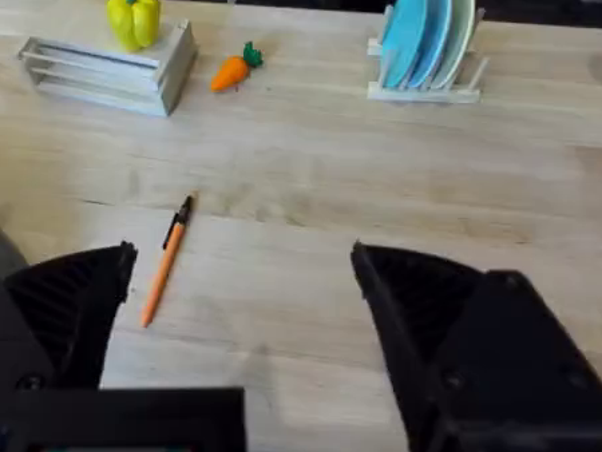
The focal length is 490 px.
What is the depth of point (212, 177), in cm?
55.8
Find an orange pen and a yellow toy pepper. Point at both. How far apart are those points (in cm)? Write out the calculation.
Orange pen: at (181, 219), depth ≈ 53.0 cm
Yellow toy pepper: at (133, 6), depth ≈ 52.6 cm
Difference in the image plane ≈ 23.6 cm
Depth difference = 53.0 − 52.6 = 0.4 cm
Total distance = √(difference in the image plane² + depth difference²) = √(23.6² + 0.4²) = 23.6 cm
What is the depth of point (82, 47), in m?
0.58
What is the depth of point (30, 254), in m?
0.53
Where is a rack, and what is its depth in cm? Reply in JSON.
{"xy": [456, 94], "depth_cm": 56.8}
